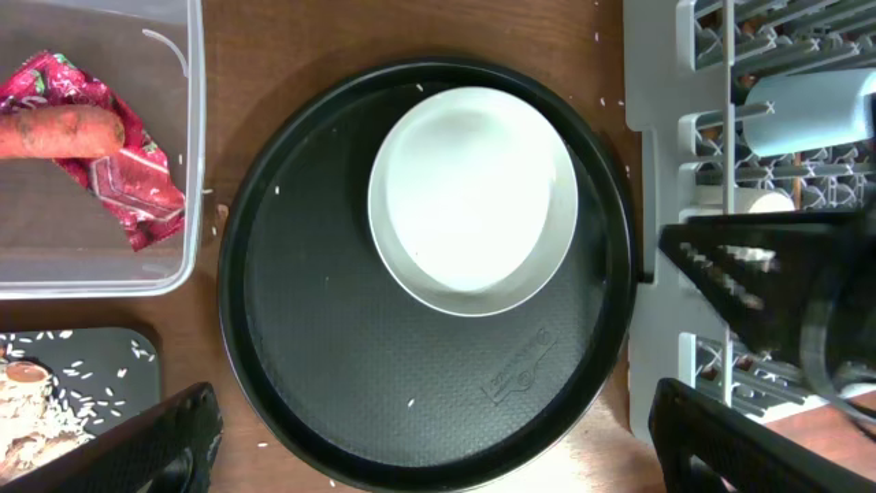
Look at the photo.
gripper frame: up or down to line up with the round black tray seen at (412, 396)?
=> down
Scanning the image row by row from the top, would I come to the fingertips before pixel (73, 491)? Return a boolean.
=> True
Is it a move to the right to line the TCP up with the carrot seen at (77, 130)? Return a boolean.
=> False
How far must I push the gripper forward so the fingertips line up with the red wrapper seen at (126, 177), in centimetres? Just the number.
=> 21.2
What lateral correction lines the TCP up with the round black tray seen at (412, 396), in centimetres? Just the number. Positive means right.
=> -2.2
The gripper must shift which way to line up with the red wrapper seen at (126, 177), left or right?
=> left
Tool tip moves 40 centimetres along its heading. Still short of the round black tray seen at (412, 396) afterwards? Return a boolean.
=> False
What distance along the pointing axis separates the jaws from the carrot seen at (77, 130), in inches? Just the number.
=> 7.8
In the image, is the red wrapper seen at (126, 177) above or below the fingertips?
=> Above
